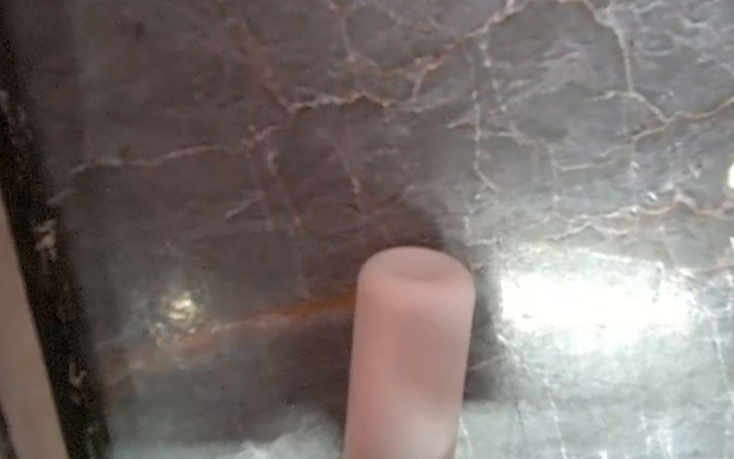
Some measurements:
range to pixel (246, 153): 10 cm.
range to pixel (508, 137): 10 cm.
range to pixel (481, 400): 12 cm.
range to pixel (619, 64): 9 cm.
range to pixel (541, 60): 9 cm.
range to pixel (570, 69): 9 cm.
